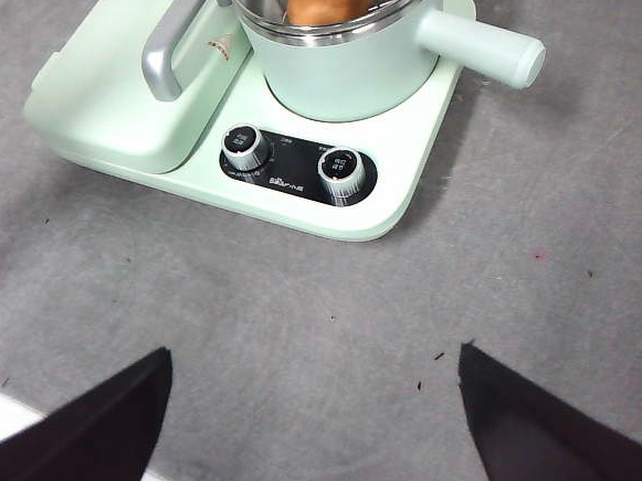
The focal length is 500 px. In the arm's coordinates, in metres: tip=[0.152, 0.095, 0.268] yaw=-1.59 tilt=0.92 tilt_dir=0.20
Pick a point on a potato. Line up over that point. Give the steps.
Potato: at (326, 0)
Where the gripper would land: (415, 467)
Offset right in the picture ≈ -0.023 m
Offset up in the picture ≈ 0.290 m
Picture right, in the arm's axes = (cos(yaw), sin(yaw)) = (cos(-1.59), sin(-1.59)) = (-0.019, -1.000)
Picture up, in the arm's axes = (-sin(yaw), cos(yaw)) = (1.000, -0.019)
Move = offset right × picture right + offset up × picture up = -0.023 × (-0.019, -1.000) + 0.290 × (1.000, -0.019) = (0.290, 0.017) m
Goal = tip + move = (0.152, 0.095) + (0.290, 0.017) = (0.442, 0.112) m
Length of the move = √(0.290² + 0.017²) = 0.290 m
Lined up before the move (within 0.02 m)? 0.290 ≥ 0.02, so no
